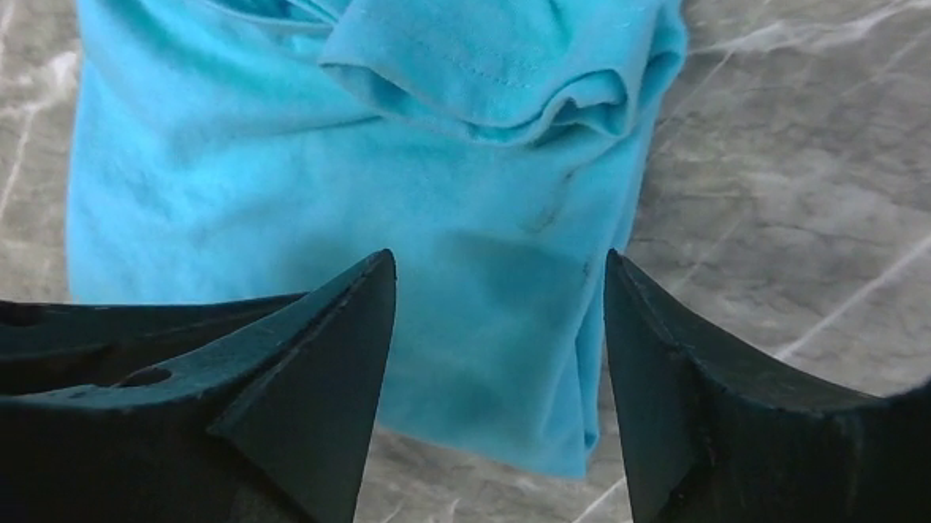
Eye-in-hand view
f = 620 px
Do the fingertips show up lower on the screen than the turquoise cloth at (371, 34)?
yes
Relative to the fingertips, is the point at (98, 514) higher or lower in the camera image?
lower
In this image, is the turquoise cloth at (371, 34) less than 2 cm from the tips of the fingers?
no
